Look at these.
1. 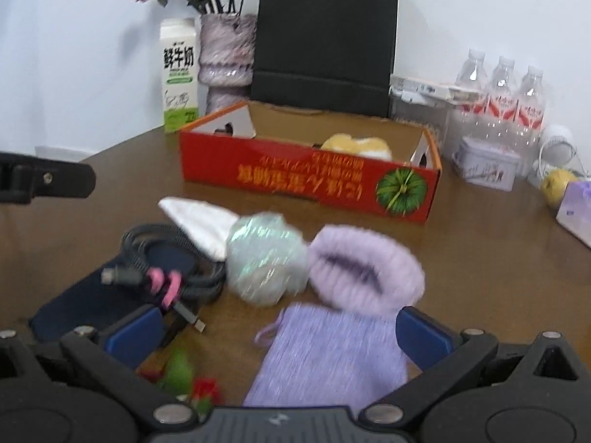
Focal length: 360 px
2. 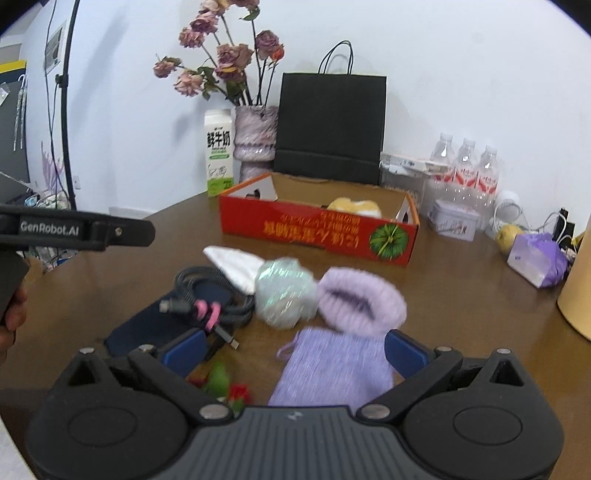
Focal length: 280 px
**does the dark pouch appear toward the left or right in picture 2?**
left

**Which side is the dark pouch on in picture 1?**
left

